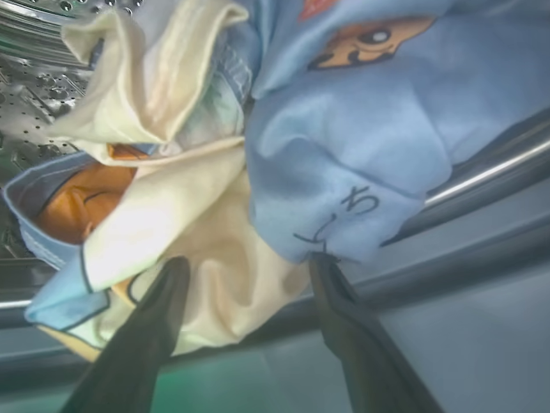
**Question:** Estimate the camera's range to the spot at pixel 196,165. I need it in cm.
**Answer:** 8.7 centimeters

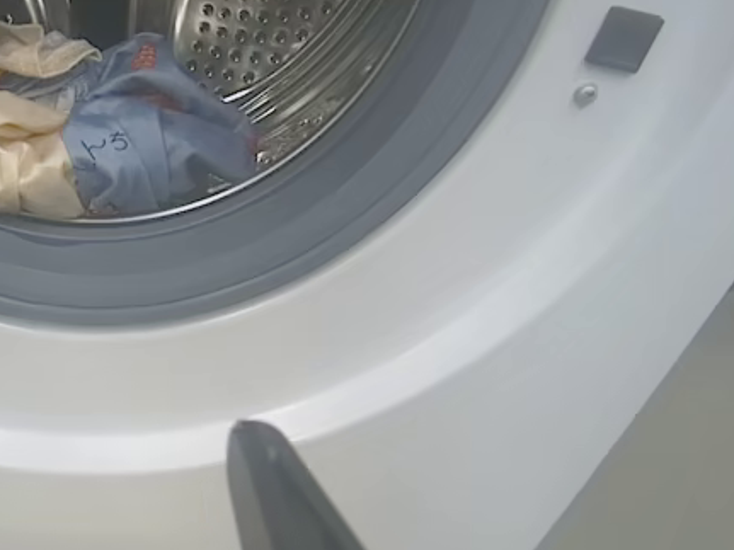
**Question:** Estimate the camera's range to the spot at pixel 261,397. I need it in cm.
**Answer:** 40.9 centimeters

